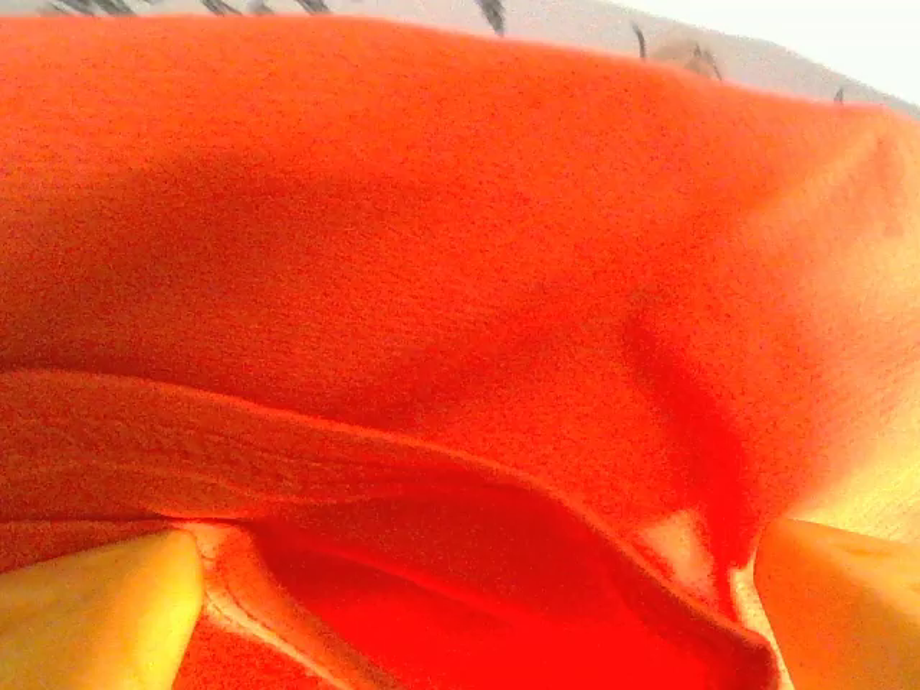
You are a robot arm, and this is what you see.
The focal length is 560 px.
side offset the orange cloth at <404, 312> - 0.012 m to the left.
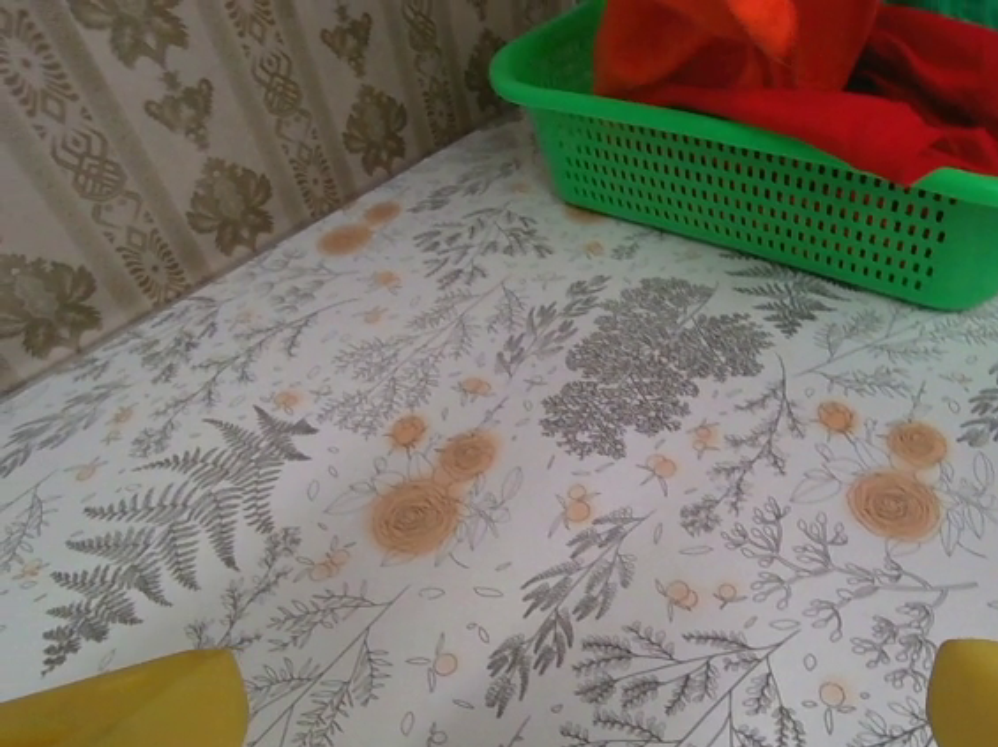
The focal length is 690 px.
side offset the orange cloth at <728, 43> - 0.079 m to the right.
